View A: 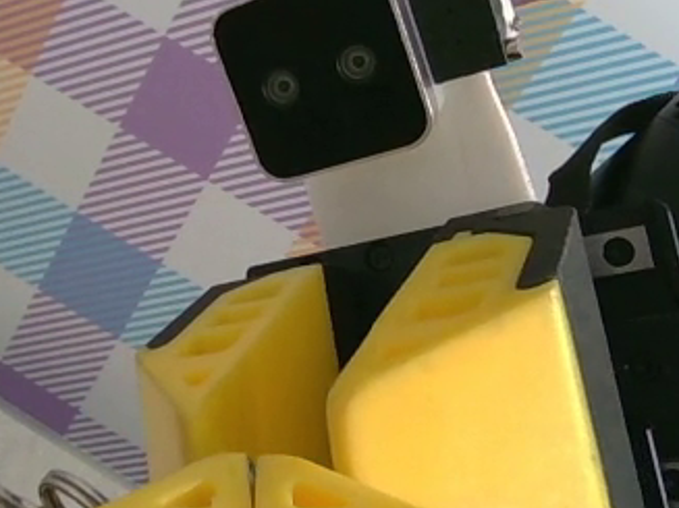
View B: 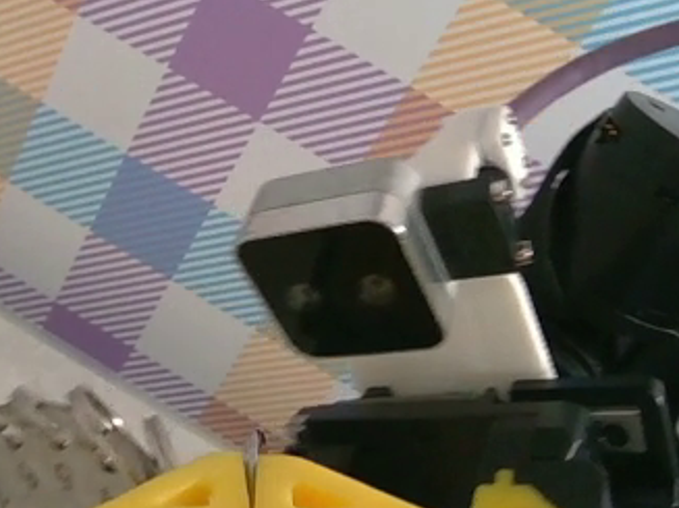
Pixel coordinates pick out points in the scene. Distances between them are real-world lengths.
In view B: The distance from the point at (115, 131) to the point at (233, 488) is six hundred forty-one millimetres.
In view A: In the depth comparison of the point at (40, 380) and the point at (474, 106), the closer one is the point at (474, 106).
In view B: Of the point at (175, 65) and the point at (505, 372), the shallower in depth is the point at (505, 372).
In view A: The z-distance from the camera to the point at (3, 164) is six hundred eighty-nine millimetres.
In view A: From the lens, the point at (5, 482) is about six hundred twenty-four millimetres away.
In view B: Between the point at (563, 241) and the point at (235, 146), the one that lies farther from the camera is the point at (235, 146).
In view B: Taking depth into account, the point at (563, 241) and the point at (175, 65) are four hundred sixty-five millimetres apart.
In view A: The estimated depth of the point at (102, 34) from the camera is six hundred forty-two millimetres.
